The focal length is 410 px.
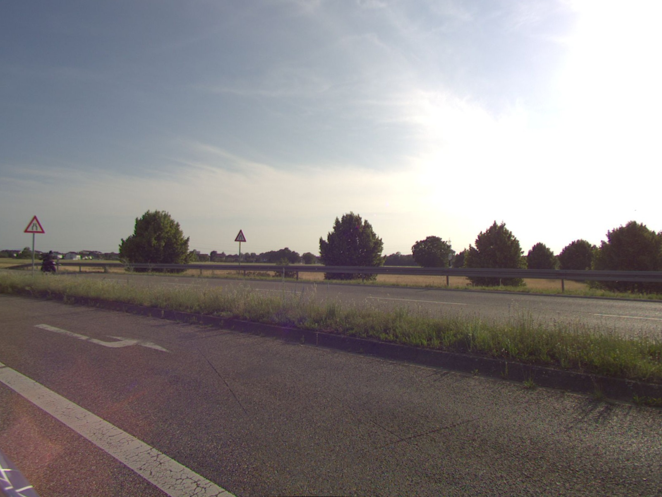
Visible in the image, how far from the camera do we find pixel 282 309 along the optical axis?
8.36 metres

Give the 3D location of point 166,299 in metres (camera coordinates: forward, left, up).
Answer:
(11.06, 4.46, -1.35)

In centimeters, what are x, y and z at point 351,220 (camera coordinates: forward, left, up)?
(3156, -160, 205)

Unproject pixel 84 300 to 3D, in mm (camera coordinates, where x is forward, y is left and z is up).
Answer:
(12213, 7429, -1514)

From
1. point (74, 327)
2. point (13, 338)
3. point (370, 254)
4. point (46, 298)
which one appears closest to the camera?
point (13, 338)

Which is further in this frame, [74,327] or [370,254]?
[370,254]

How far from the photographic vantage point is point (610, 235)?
37.9 m

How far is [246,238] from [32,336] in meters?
17.6

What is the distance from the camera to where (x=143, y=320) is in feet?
30.1

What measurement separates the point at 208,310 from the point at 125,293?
12.9 feet

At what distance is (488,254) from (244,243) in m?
18.8

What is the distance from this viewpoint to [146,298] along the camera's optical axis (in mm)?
10590

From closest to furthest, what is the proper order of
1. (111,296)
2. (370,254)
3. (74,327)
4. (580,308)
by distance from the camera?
(74,327) < (580,308) < (111,296) < (370,254)

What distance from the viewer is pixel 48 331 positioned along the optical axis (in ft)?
25.9

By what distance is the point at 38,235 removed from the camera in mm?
17083

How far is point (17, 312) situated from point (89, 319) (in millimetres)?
2919

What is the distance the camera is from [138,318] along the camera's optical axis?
9.39 m

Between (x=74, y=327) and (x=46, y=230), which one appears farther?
(x=46, y=230)

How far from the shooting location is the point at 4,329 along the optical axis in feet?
27.0

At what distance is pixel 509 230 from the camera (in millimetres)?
32868

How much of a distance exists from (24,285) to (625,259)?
139 ft

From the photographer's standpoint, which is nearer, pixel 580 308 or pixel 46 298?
pixel 580 308

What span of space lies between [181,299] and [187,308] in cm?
80
